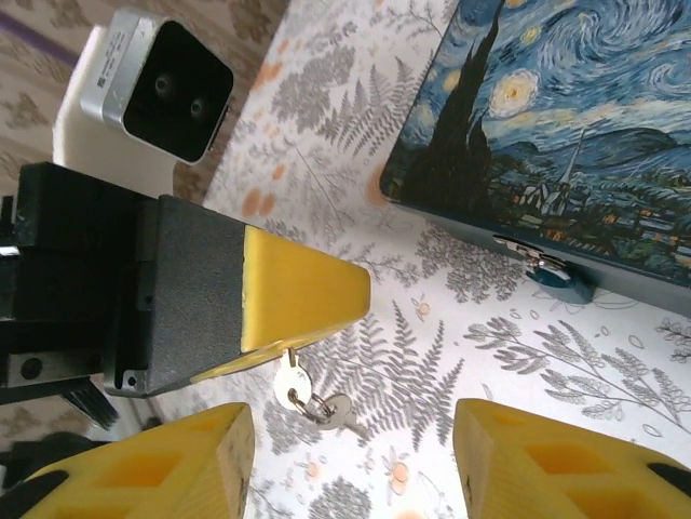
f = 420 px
For pixel (x=404, y=79) and pixel (x=105, y=151), which is farther from the camera?
pixel (x=404, y=79)
Camera distance of pixel (x=332, y=430)?
30 centimeters
How much farther off is pixel (x=402, y=231) than pixel (x=130, y=186)?
15 centimeters
Quick one: depth of pixel (x=514, y=498)?
6 centimeters
Compute the depth of pixel (x=179, y=400) in camera coordinates.
48 centimeters
Measure the straight-line distance from pixel (x=332, y=430) to pixel (x=514, y=498).
26 centimeters
